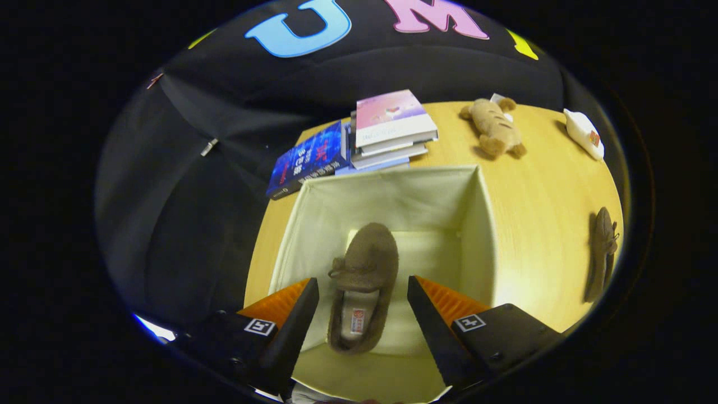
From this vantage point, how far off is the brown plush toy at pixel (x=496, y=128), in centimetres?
28.4 cm
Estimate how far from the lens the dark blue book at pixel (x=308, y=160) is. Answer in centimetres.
46.5 cm
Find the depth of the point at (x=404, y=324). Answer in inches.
9.2 in
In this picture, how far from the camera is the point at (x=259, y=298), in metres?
0.382 m
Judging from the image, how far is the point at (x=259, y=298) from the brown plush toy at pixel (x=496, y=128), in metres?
0.750 m
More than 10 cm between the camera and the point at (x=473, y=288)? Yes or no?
Yes
